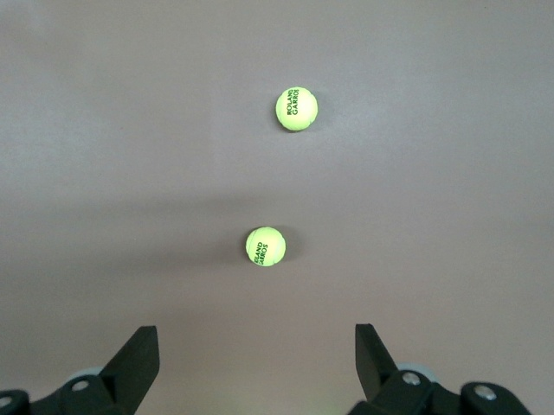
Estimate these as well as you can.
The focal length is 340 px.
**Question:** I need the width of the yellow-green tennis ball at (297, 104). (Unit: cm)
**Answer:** About 7 centimetres.

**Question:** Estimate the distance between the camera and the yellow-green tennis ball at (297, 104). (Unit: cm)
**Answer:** About 52 centimetres.

